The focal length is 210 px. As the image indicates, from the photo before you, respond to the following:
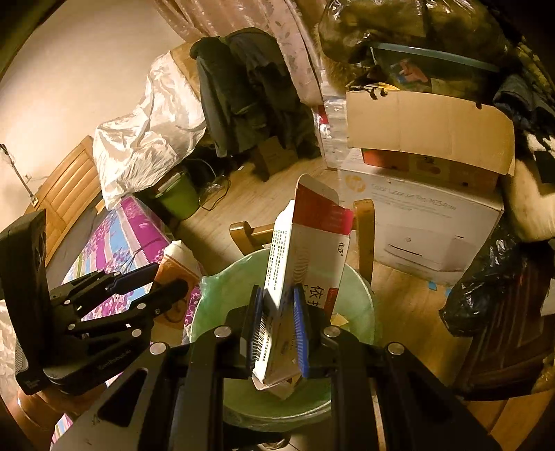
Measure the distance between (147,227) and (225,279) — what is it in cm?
45.0

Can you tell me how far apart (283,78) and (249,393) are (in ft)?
3.96

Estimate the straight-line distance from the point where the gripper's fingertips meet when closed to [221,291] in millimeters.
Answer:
213

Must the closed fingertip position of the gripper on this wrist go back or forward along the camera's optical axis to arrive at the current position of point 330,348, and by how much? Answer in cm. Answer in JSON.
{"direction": "back", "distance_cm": 5.8}

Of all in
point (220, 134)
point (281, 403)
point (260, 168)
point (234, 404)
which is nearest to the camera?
point (234, 404)

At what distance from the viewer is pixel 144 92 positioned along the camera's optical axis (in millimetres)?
1363

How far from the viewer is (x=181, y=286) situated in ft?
0.54

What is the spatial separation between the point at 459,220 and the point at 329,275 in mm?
531

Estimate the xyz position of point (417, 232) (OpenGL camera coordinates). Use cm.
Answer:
(42.5, 1.4, -54.9)

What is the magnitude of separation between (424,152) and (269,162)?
47.20 inches

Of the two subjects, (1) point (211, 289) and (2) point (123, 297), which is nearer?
(1) point (211, 289)

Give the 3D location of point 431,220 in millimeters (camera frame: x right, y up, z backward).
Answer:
(427, 47, -479)

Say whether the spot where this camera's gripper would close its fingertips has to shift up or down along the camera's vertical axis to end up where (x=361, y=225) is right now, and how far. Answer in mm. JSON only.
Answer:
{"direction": "up", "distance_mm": 56}

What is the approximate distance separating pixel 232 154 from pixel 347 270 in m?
1.06

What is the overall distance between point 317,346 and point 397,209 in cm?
58.4

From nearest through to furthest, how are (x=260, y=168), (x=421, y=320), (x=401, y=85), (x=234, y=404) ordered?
(x=234, y=404), (x=401, y=85), (x=421, y=320), (x=260, y=168)

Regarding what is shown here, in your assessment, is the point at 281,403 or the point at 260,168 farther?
the point at 260,168

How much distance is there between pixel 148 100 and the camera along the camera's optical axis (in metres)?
1.25

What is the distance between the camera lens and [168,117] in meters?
1.20

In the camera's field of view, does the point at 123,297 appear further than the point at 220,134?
No

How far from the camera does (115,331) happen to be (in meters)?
0.10

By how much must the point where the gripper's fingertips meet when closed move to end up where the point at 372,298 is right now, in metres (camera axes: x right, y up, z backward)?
(0.109, -0.035, -0.094)

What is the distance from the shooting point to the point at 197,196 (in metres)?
1.50

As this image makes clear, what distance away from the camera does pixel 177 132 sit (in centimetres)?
116.6

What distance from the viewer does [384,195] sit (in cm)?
54.0

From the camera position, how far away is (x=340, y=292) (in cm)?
29.8

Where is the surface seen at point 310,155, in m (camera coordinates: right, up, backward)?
(0.242, 0.583, -1.449)
